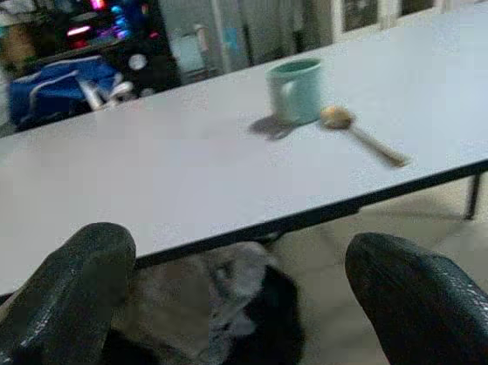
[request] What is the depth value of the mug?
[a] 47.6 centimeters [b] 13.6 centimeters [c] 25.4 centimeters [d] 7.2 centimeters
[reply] a
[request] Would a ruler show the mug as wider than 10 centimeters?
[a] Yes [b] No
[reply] b
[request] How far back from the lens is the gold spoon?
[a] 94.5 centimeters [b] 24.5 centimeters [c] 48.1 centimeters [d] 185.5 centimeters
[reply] c
